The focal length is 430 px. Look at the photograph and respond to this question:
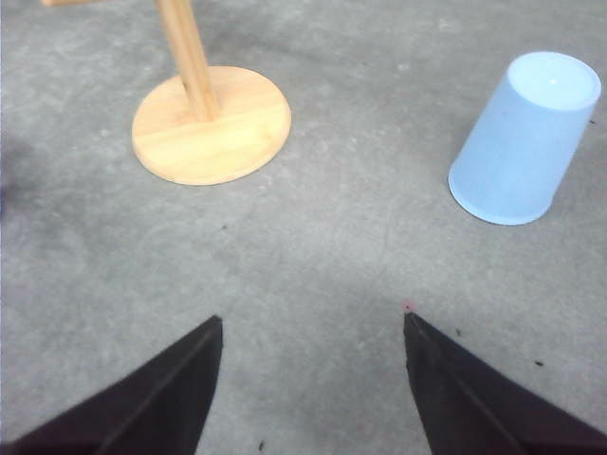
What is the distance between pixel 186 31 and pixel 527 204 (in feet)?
0.947

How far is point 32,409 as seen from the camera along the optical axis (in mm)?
280

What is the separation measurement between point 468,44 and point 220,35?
277mm

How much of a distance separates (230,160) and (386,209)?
0.142 m

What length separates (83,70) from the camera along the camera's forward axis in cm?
47.1

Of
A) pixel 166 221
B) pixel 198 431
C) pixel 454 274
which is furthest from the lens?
pixel 166 221

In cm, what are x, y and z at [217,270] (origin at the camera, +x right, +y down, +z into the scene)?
(-7.2, 3.4, 33.0)

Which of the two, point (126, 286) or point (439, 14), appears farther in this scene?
point (439, 14)

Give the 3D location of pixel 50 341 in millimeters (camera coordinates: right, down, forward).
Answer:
(-185, 82, 305)

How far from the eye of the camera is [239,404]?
277mm

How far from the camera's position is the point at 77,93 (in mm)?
451

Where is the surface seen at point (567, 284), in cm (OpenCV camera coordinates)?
(18.5, 4.2, 31.2)

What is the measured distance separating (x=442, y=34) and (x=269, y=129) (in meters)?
0.238

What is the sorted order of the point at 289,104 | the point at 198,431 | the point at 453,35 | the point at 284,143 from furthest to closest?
the point at 453,35
the point at 289,104
the point at 284,143
the point at 198,431

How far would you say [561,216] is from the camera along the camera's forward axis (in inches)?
13.54

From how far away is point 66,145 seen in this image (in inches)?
16.15

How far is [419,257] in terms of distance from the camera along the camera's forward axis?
0.329 m

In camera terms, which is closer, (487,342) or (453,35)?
(487,342)

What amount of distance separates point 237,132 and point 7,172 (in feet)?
0.706

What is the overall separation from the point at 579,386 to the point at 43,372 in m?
0.354

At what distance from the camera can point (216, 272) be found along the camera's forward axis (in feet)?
1.081

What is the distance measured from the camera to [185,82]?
0.367 meters

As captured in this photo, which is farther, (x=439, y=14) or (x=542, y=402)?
(x=439, y=14)
